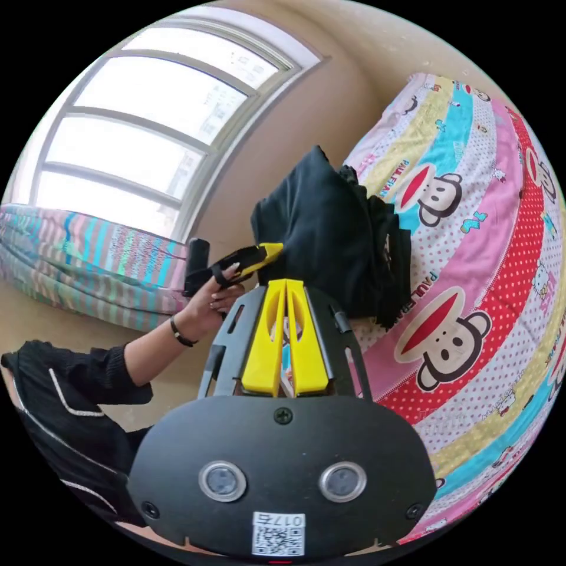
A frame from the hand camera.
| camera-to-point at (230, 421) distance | 4.2 cm. |
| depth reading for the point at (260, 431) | 4.0 cm. |
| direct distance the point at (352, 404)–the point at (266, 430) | 3.0 cm. |
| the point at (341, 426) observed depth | 4.0 cm. |
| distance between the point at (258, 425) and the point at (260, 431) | 0.2 cm. |
